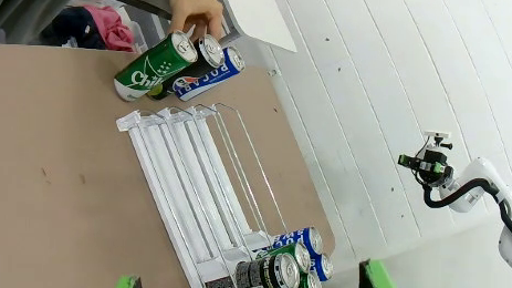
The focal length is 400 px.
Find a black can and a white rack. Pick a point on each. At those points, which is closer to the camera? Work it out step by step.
Black can: pixel (272, 275), depth: about 52.2 cm
White rack: pixel (184, 165), depth: about 65.4 cm
Compare the depths: 52.2 < 65.4
Answer: black can
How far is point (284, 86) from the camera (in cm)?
218.5
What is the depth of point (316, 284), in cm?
62.4
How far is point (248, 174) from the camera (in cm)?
86.0
